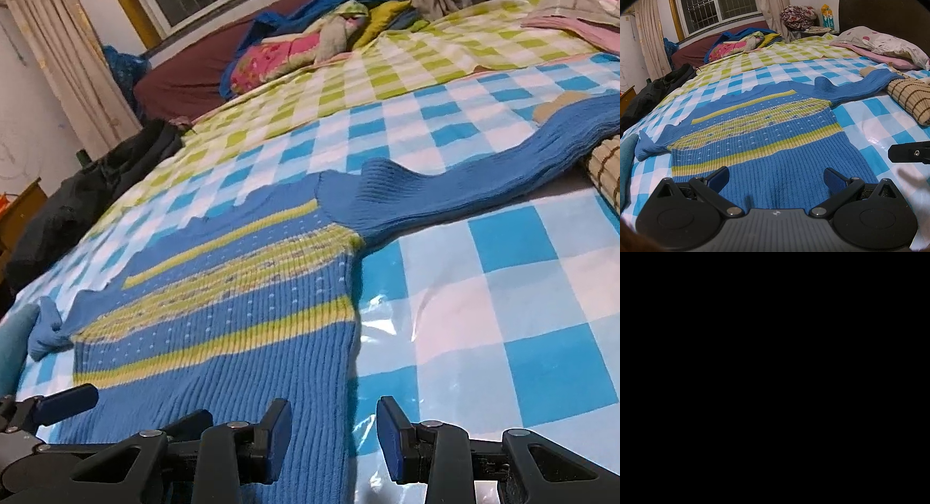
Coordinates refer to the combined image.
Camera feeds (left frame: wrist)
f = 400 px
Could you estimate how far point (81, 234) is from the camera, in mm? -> 936 millimeters
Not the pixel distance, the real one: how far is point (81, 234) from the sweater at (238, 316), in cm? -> 82.8 centimeters
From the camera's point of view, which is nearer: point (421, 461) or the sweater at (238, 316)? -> point (421, 461)
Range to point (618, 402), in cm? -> 14.6 centimeters
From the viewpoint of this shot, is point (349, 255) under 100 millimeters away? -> no
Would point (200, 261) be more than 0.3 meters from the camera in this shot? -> yes
